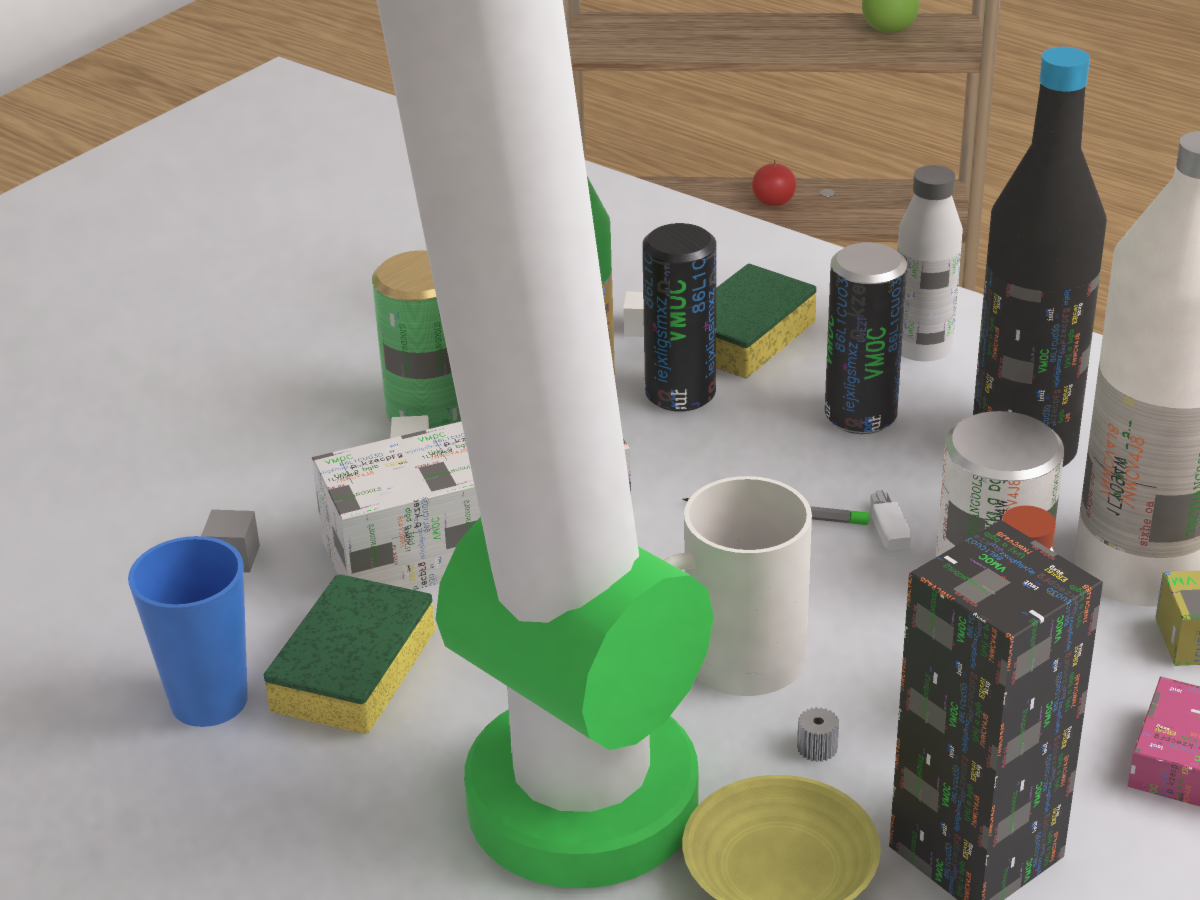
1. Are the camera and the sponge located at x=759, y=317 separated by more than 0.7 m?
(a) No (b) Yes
b
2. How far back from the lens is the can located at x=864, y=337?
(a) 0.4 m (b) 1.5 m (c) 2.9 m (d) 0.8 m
b
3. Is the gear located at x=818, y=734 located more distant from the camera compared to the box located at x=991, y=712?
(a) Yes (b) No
a
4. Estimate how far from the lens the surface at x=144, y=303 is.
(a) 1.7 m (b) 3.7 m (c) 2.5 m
a
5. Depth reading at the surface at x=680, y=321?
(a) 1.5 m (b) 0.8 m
a
